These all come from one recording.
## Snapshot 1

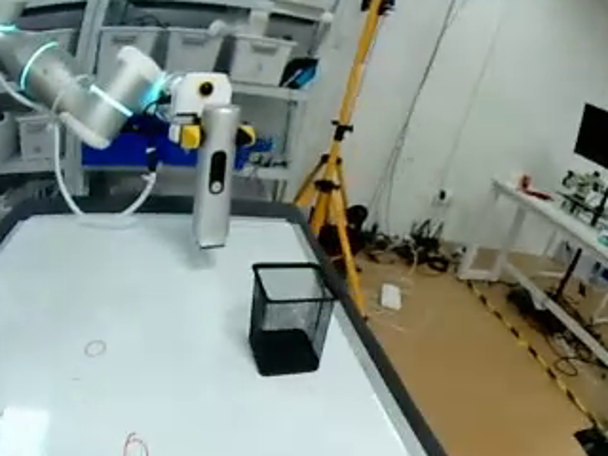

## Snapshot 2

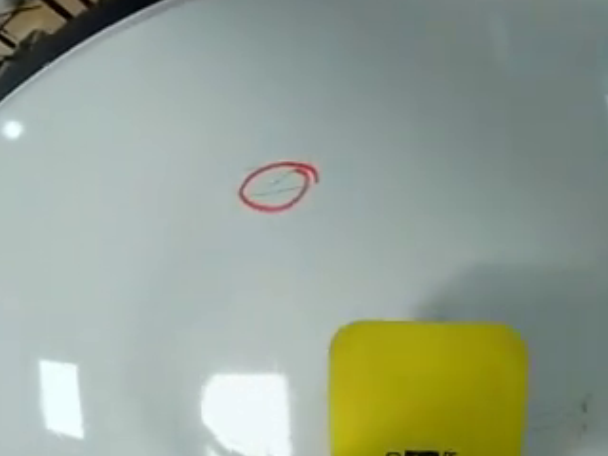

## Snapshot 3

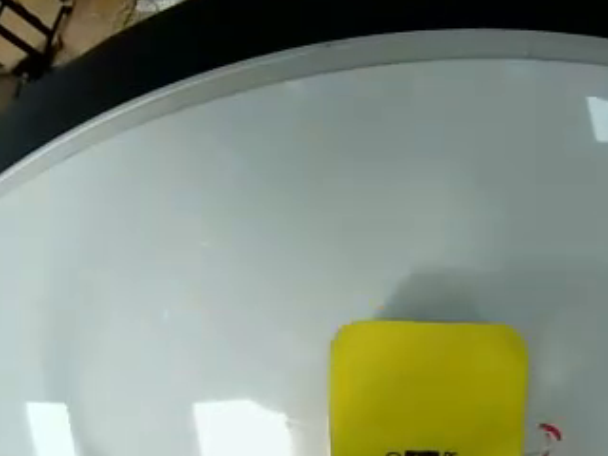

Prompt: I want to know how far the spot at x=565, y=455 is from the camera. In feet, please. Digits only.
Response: 0.3

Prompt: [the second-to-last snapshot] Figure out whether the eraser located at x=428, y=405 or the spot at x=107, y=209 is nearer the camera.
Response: eraser located at x=428, y=405

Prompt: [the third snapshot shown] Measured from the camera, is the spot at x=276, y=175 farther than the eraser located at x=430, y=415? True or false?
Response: True.

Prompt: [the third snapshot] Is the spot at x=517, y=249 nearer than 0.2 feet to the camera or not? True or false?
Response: False.

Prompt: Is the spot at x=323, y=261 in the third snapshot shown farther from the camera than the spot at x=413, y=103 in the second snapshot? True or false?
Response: False.

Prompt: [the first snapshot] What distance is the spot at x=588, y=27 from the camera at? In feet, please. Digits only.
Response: 8.4

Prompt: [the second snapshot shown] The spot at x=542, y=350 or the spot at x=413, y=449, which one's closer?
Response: spot at x=413, y=449

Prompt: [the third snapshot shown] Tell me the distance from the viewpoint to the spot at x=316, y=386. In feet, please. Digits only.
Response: 0.4

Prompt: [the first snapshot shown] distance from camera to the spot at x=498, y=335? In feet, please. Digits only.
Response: 6.6

